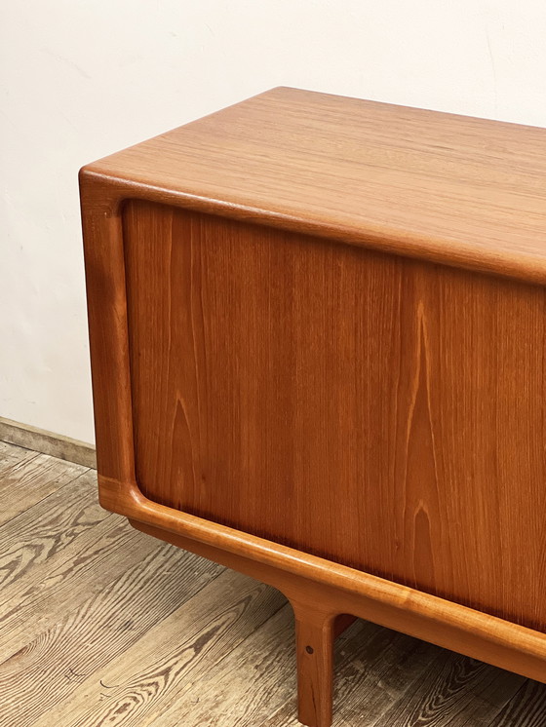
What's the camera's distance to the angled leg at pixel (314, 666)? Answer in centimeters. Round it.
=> 216 centimeters.
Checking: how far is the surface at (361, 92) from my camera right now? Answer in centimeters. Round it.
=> 229 centimeters.
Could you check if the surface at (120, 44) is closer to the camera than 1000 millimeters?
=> No.
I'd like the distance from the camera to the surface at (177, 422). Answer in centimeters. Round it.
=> 206 centimeters.
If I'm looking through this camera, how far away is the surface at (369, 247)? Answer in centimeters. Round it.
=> 183 centimeters.
